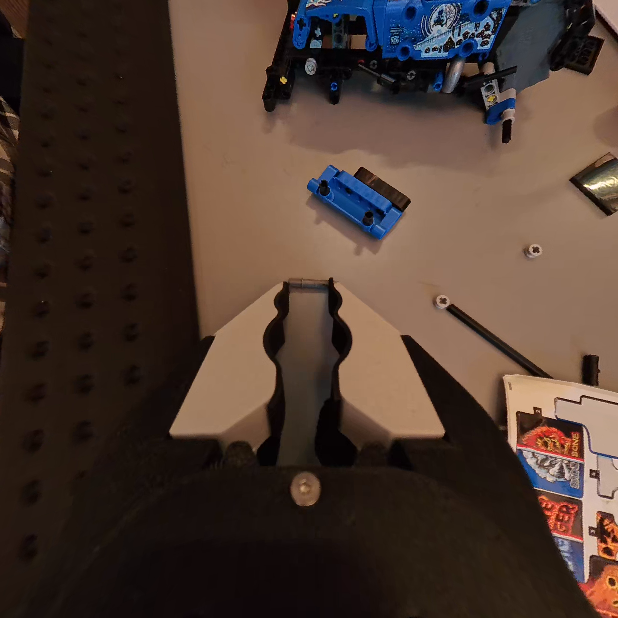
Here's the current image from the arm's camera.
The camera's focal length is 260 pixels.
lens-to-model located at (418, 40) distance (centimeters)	13.9
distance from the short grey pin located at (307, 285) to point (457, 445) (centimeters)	11.0
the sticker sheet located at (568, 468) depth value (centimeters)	12.3
